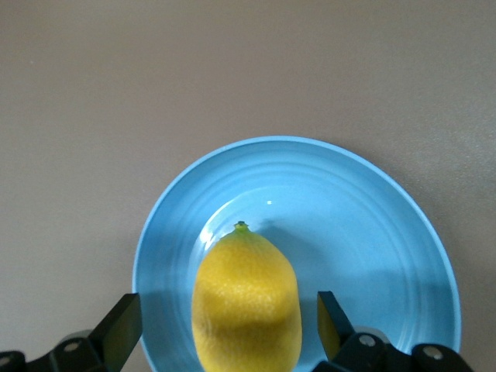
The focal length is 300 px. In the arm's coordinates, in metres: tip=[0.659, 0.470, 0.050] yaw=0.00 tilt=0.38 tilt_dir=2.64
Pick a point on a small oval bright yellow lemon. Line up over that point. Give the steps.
Small oval bright yellow lemon: pixel (246, 315)
Going straight down, the gripper lands at: (230, 296)
Error right in the image ≈ 0.015 m
Error up in the image ≈ -0.003 m
Image right, in the arm's axes = (cos(yaw), sin(yaw)) = (cos(0.00), sin(0.00)) = (1.000, 0.000)
Image up, in the arm's axes = (-sin(yaw), cos(yaw)) = (0.000, 1.000)
Move = error right · image right + error up · image up = 0.015 · (1.000, 0.000) + (-0.003) · (0.000, 1.000) = (0.015, -0.003) m
New position = tip + move = (0.659, 0.470) + (0.015, -0.003) = (0.674, 0.467) m
Distance to move = √(0.015² + (-0.003)²) = 0.015 m
Already lined up (within 0.02 m)? 0.015 < 0.02, so yes
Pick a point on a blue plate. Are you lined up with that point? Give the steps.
Blue plate: pixel (355, 238)
Going straight down, the gripper lands at: (230, 296)
Error right in the image ≈ 0.065 m
Error up in the image ≈ 0.030 m
Image right, in the arm's axes = (cos(yaw), sin(yaw)) = (cos(0.00), sin(0.00)) = (1.000, 0.000)
Image up, in the arm's axes = (-sin(yaw), cos(yaw)) = (0.000, 1.000)
Move = error right · image right + error up · image up = 0.065 · (1.000, 0.000) + 0.030 · (0.000, 1.000) = (0.065, 0.030) m
New position = tip + move = (0.659, 0.470) + (0.065, 0.030) = (0.724, 0.500) m
Distance to move = √(0.065² + 0.030²) = 0.072 m
Lined up (within 0.02 m)? 0.072 ≥ 0.02, so no
